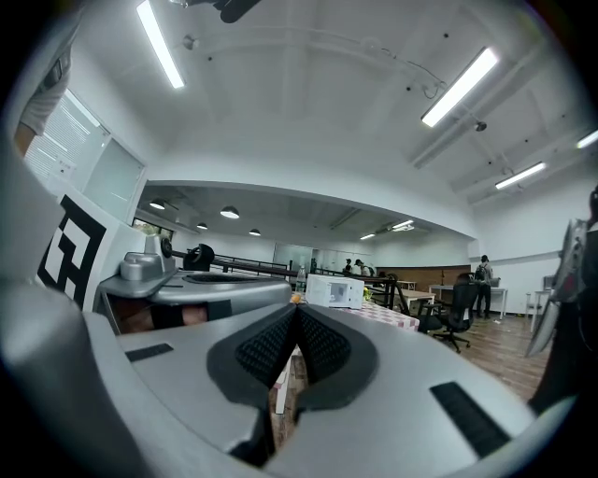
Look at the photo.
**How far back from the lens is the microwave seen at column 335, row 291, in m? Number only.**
1.37

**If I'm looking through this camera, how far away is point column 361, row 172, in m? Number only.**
2.25

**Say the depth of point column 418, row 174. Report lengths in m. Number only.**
2.43

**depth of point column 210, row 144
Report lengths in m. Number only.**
2.05

